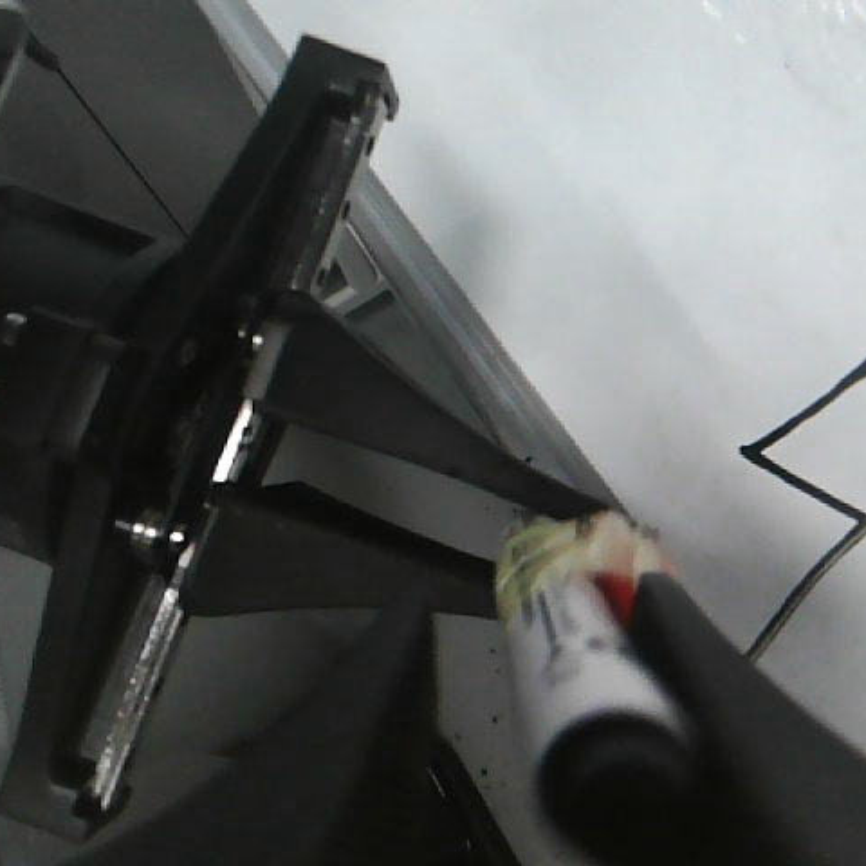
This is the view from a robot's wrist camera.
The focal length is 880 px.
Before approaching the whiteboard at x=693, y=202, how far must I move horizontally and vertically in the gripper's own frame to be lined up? 42 mm right, 42 mm up.
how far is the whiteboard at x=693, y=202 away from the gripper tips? Around 146 mm.
